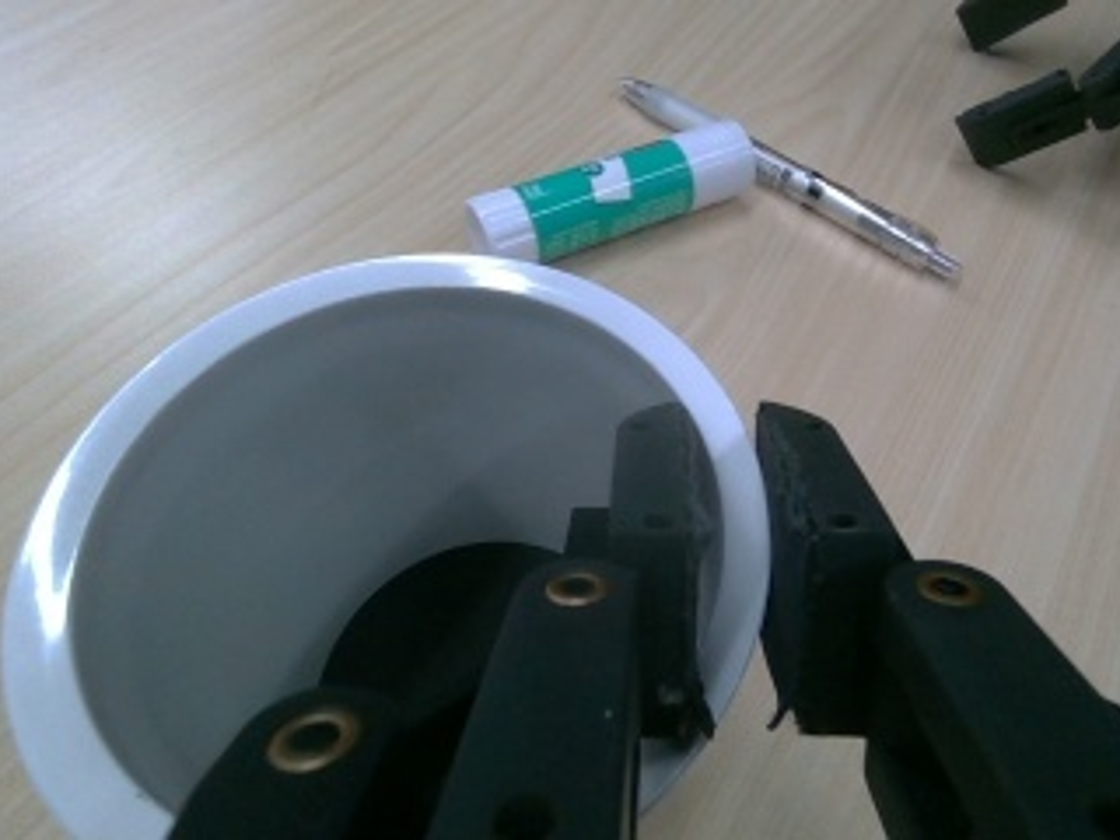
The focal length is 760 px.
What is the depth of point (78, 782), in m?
0.072
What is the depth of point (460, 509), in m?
0.178
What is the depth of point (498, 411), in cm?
15.9
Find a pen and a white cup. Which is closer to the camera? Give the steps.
Pen: pixel (799, 183), depth ~ 27.0 cm
White cup: pixel (365, 428), depth ~ 14.8 cm
Compare the depths: 14.8 < 27.0
Answer: white cup
